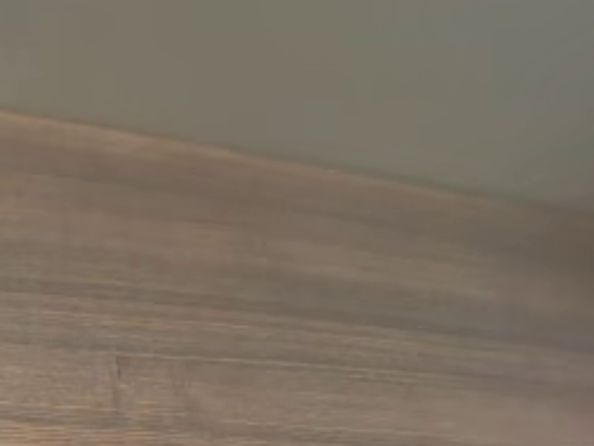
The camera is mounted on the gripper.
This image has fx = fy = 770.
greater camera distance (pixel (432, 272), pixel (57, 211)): pixel (432, 272)
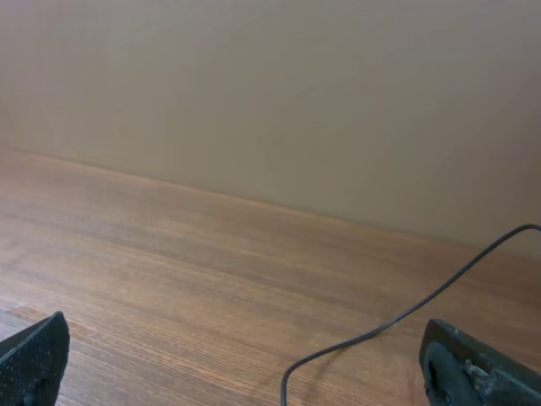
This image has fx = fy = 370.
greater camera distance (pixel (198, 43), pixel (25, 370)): pixel (198, 43)
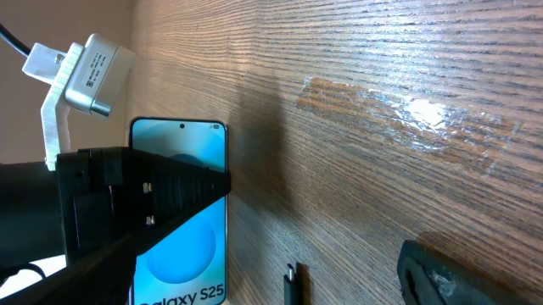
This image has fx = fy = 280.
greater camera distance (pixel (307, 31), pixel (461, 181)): pixel (307, 31)
